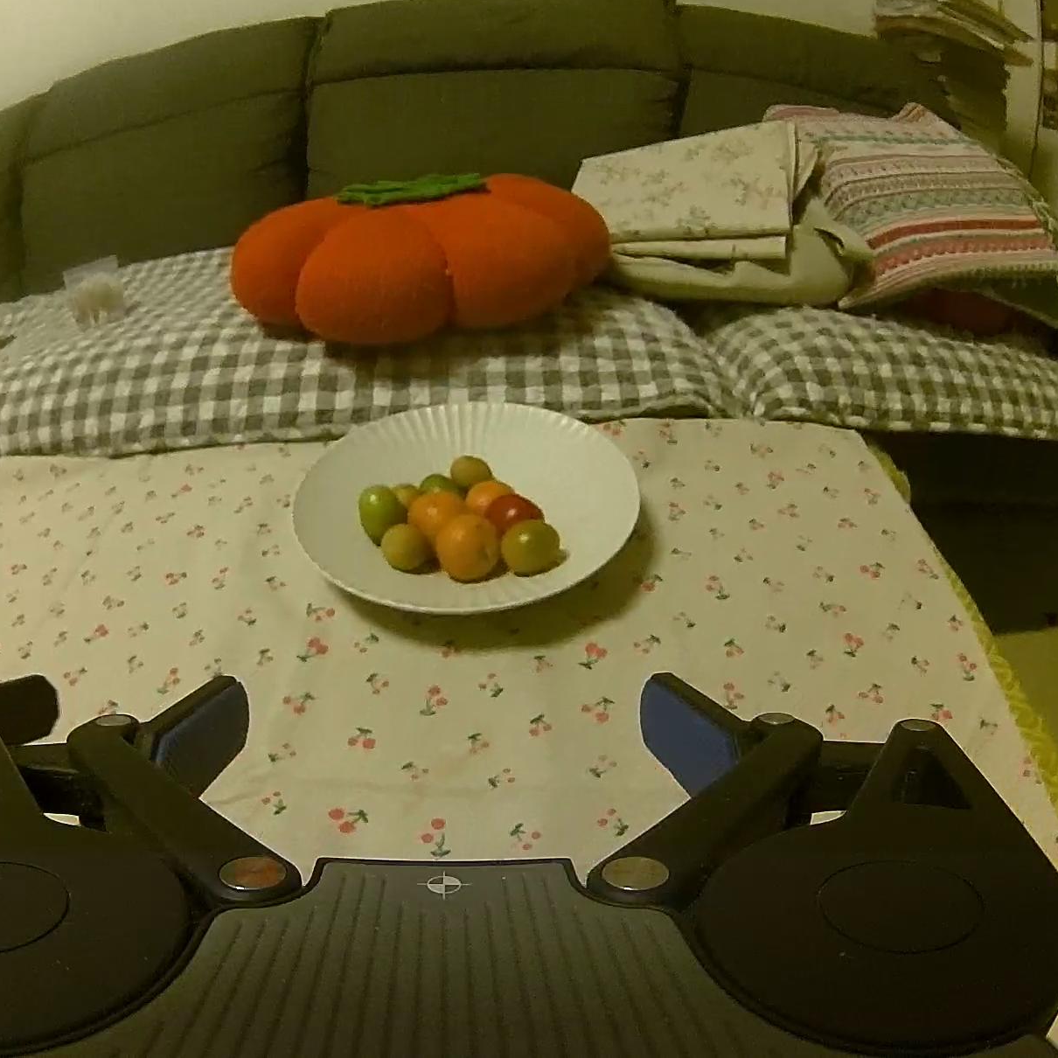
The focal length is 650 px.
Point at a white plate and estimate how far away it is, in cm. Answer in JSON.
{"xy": [549, 455], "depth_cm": 44.4}
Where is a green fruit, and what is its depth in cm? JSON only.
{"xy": [379, 511], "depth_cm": 39.2}
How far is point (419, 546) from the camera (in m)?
0.372
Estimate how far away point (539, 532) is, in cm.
35.2
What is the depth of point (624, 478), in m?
0.396
